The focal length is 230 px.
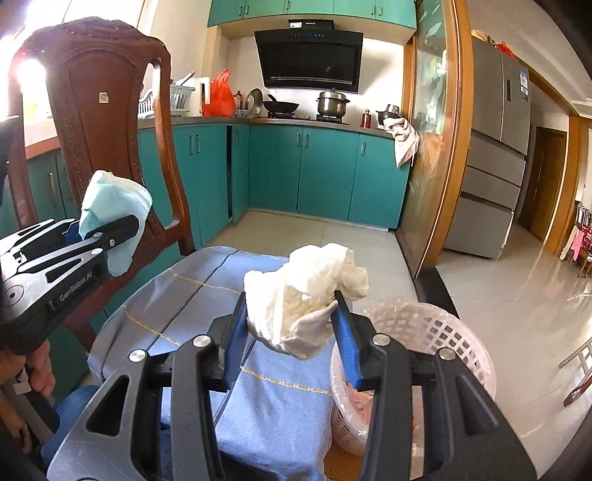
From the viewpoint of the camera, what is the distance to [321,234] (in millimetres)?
1611

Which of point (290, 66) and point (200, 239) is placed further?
point (290, 66)

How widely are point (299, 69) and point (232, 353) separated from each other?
2.148 m

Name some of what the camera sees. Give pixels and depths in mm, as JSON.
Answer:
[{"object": "tissue wad", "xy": [299, 296], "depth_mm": 103}, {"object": "blue tablecloth", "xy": [266, 407], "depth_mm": 234}]

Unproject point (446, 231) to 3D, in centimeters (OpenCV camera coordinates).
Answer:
(95.6, -5.4, 119.4)

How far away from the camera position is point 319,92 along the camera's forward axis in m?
1.741

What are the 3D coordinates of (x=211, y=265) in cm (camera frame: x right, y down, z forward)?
(-19.0, 5.8, 50.8)

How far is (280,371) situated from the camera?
28.7 centimetres

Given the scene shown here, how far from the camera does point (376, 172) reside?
5.078 ft

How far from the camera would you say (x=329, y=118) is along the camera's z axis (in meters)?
1.617

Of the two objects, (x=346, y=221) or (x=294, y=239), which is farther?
(x=346, y=221)

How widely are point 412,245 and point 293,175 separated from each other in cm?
99.6

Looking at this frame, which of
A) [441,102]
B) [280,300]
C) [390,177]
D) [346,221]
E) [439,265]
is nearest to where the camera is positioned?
[280,300]

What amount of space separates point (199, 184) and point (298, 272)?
3.842 feet

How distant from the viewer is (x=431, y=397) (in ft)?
0.171

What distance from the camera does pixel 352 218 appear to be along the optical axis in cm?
175.5

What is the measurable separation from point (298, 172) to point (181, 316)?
1481 mm

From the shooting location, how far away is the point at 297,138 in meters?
1.553
